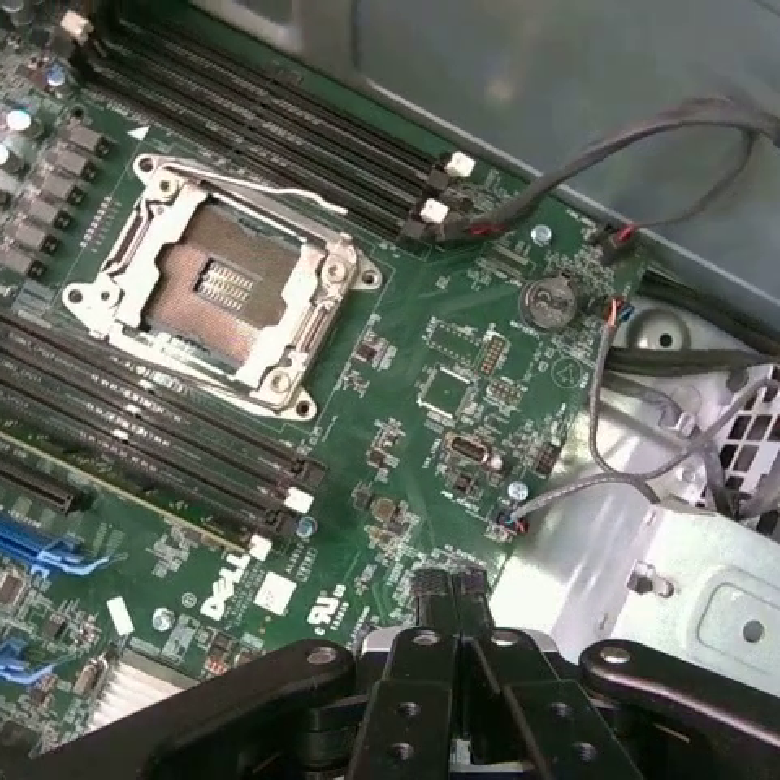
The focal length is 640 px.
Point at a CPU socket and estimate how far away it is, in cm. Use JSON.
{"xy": [215, 267], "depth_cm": 24.1}
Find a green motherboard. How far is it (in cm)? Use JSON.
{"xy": [449, 402], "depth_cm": 24.8}
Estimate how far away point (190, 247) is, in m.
0.238
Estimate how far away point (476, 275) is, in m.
0.251
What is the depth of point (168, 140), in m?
0.241
